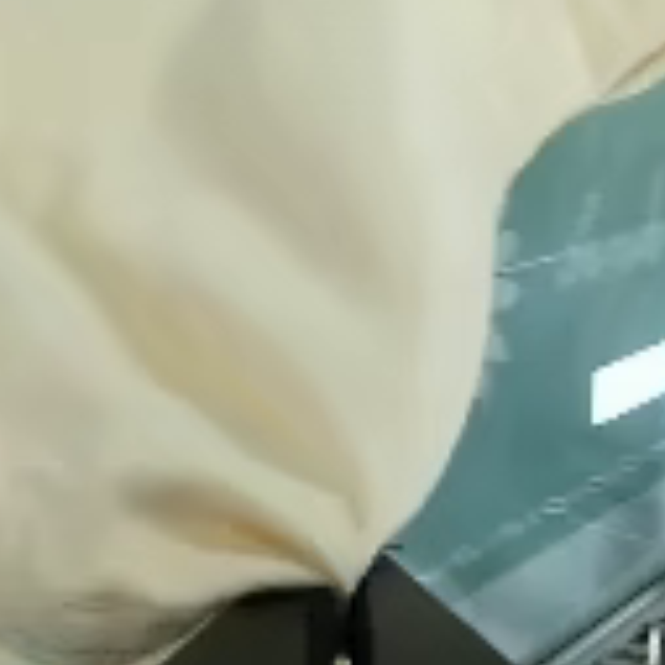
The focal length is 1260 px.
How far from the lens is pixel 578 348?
1.810ft

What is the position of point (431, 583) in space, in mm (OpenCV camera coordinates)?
(39, 98, 488)

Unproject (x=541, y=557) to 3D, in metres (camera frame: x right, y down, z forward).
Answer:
(0.093, 0.100, 0.552)

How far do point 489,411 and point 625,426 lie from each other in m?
0.12

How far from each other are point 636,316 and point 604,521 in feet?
0.32

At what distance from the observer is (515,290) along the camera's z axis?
1.668ft

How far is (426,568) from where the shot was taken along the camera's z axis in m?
0.48

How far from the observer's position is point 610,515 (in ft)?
1.95

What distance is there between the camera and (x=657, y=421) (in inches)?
24.43

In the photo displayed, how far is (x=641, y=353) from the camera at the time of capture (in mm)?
599

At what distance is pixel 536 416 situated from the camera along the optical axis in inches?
20.94

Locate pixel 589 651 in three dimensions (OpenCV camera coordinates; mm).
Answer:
(121, 151, 585)

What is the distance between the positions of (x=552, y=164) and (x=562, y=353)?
0.268 ft

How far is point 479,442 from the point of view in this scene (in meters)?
0.50

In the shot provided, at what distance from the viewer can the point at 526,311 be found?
0.52 m
